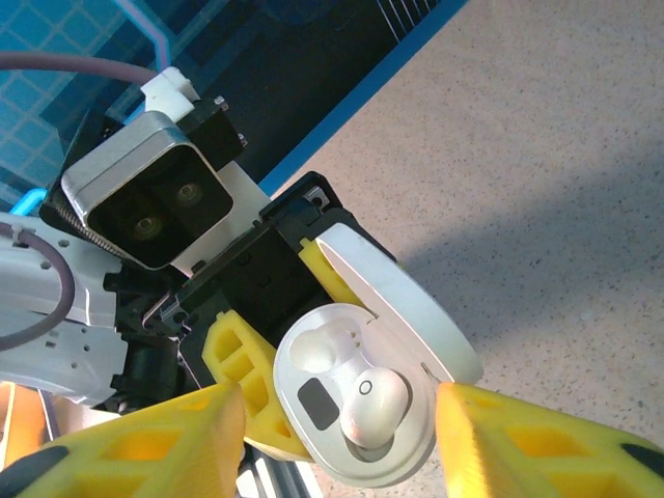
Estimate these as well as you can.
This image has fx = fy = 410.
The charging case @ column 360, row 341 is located 1.4 in from the end effector's fingertips.
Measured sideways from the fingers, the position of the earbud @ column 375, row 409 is 0.4 in to the right.
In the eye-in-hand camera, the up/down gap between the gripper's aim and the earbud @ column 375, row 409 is 0.5 in down.
